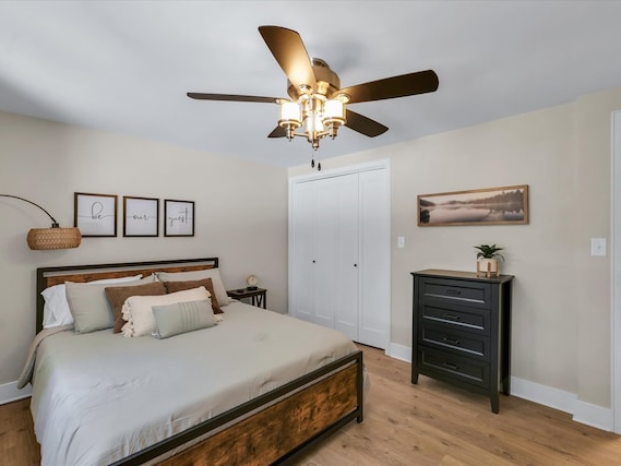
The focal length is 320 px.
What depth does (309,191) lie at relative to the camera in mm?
4451

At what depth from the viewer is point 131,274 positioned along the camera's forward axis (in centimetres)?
323

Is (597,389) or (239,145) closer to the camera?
(597,389)

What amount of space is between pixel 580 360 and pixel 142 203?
4094mm

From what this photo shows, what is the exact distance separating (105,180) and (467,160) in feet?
11.4

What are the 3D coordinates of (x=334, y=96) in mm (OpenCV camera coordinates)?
(130, -715, 1659)

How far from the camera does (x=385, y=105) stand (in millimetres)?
2423

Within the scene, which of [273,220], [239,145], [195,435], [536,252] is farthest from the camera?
[273,220]

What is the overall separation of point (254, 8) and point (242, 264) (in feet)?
10.6

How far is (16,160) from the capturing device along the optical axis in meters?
2.75

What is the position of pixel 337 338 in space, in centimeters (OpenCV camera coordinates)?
(20, 77, 229)

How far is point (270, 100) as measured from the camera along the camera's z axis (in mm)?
1719

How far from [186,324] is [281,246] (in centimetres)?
236

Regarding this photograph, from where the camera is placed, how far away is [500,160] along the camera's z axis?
8.94 feet

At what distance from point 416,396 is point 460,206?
1.74 meters

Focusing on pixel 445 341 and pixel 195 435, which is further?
pixel 445 341

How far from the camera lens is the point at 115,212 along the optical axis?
321cm

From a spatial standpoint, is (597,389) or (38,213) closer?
(597,389)

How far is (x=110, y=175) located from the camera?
3.20 meters

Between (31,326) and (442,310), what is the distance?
3.49 m

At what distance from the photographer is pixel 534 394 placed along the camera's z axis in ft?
8.25

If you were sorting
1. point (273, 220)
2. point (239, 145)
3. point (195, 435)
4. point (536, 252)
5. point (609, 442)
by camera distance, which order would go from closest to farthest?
point (195, 435), point (609, 442), point (536, 252), point (239, 145), point (273, 220)

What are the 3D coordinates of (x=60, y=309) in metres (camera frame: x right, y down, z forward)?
(-2.03, 0.62, 2.69)
